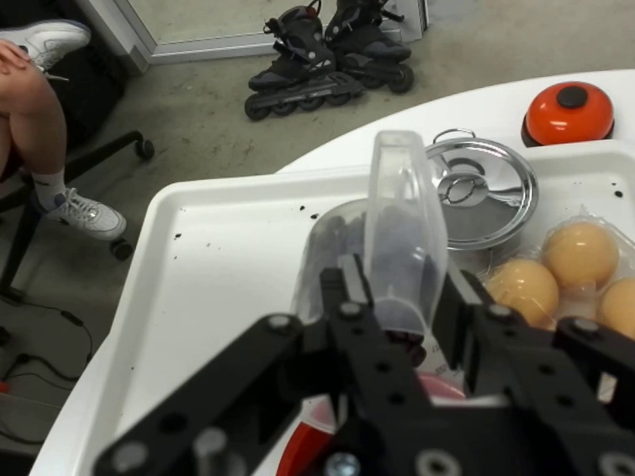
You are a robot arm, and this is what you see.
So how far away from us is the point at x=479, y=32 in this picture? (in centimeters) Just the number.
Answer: 150.7
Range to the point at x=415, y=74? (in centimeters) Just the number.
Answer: 150.7
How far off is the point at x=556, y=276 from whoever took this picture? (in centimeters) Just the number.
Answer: 32.2
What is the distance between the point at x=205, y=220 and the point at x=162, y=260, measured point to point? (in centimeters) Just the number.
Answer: 5.9
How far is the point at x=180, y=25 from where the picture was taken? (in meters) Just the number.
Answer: 2.009
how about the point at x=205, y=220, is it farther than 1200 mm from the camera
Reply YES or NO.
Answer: NO
